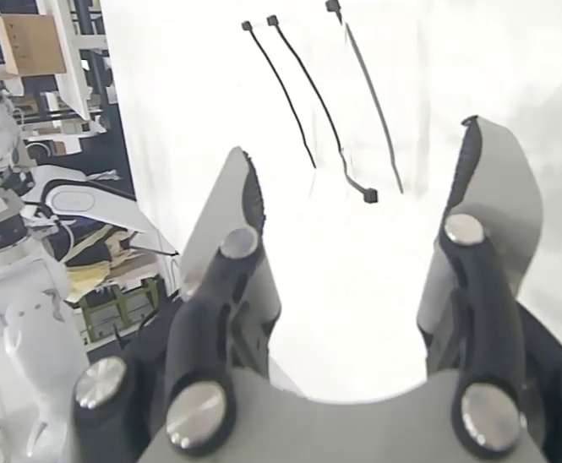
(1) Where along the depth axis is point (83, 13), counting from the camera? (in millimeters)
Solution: 2171 millimeters
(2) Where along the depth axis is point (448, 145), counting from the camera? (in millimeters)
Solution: 157 millimeters
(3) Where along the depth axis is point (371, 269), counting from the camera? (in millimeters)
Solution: 233 millimeters
